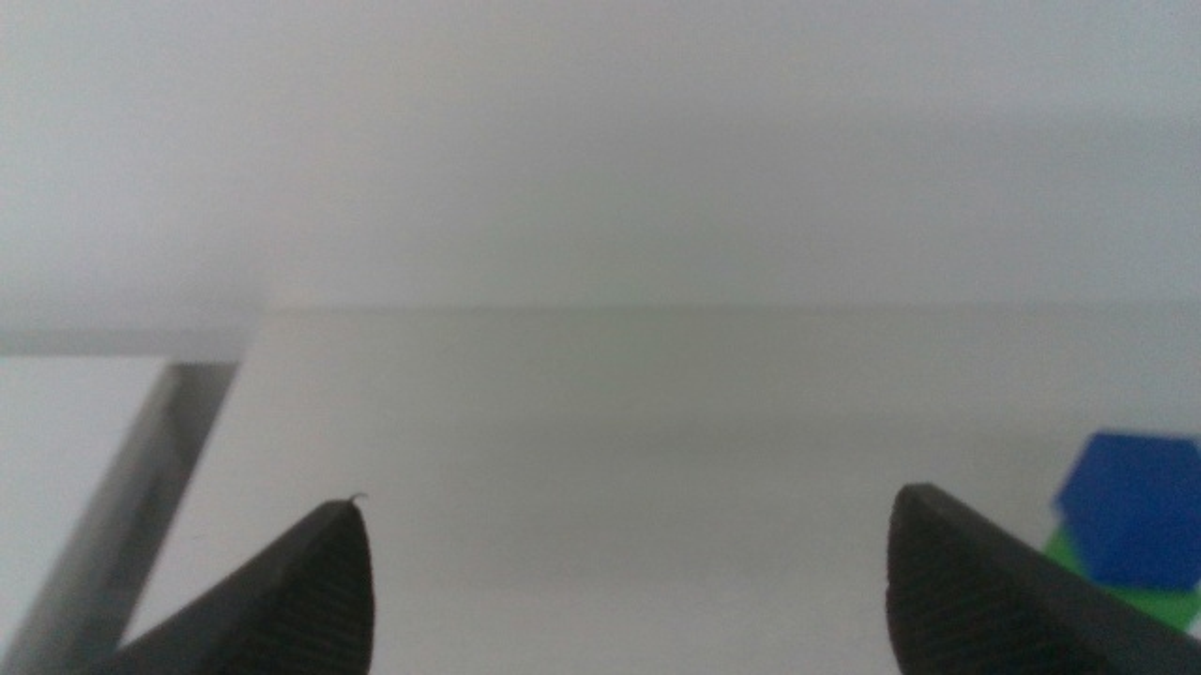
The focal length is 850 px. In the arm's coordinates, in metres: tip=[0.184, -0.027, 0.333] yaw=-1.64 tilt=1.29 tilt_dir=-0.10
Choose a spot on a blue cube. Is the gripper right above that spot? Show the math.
Blue cube: at (1132, 507)
Going straight down, the gripper lands: below the image
Offset right in the image ≈ 0.237 m
Offset up in the image ≈ 0.164 m
Image right, in the arm's axes = (cos(yaw), sin(yaw)) = (cos(-1.64), sin(-1.64)) = (-0.069, -0.998)
Image up, in the arm's axes = (-sin(yaw), cos(yaw)) = (0.998, -0.069)
Move = offset right × image right + offset up × image up = 0.237 × (-0.069, -0.998) + 0.164 × (0.998, -0.069) = (0.147, -0.248) m
Goal = tip + move = (0.184, -0.027) + (0.147, -0.248) = (0.331, -0.275) m
Length of the move = √(0.147² + (-0.248)²) = 0.288 m
Lined up (within 0.02 m)? 0.288 ≥ 0.02, so no
